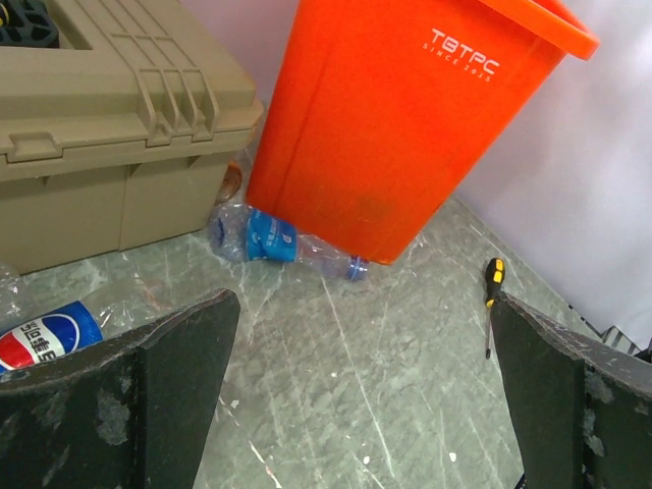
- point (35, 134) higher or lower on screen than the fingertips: higher
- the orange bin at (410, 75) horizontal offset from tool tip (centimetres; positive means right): 3
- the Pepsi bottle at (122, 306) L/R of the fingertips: left
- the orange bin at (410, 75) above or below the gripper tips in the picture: above
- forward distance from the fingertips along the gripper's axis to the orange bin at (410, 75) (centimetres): 33
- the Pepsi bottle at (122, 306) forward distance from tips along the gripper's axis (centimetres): 15
